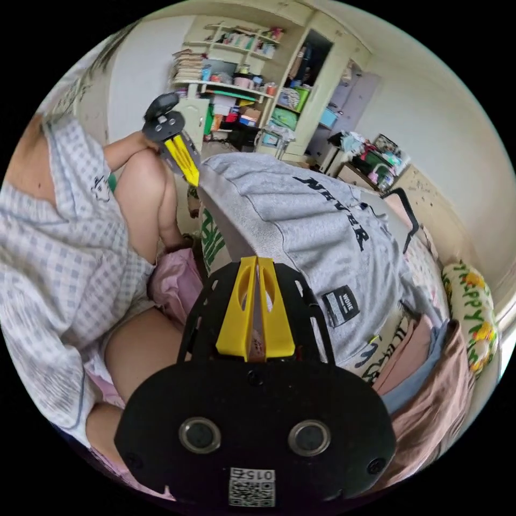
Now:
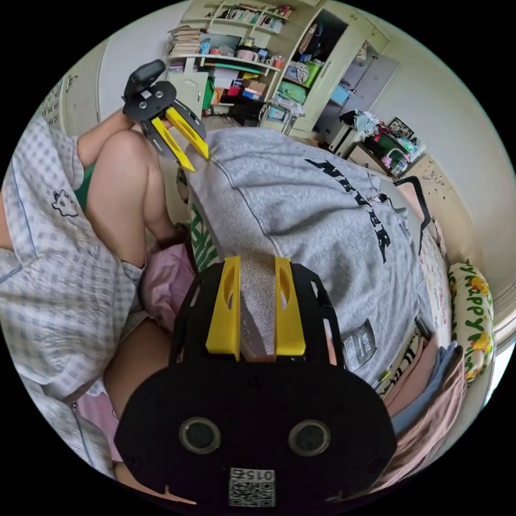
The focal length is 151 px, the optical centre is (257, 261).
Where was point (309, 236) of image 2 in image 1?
[294, 224]
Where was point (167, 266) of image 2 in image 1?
[176, 265]
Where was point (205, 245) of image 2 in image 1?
[213, 239]
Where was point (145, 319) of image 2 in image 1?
[151, 307]
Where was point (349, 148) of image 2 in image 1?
[337, 168]
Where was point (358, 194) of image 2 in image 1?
[338, 202]
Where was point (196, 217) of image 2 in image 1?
[207, 219]
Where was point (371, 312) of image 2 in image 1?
[349, 281]
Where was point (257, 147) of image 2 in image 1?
[256, 168]
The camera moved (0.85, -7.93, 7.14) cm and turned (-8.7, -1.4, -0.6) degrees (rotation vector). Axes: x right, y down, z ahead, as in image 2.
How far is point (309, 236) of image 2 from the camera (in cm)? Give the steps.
Match in image 1: (294, 224)
Lens distortion: small
Without the rotation = (294, 224) rotated by (8.7, 1.4, 0.6) degrees = (300, 199)
Disparity in y = 199 - 236 = -37 px
Pixels from centre = 199 - 261 = -62 px
Depth = (focal length * move down - pixels from centre * move ahead) / disparity = (151 * (-7.93) - (-62) * 7.14) / (-37) = (-1197.43 - (-442.68)) / (-37) = -754.75 / (-37) = 20.4 cm
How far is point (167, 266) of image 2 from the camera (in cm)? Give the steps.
Match in image 1: (176, 265)
Lens distortion: too large to triangulate
Depth: about 43.1 cm
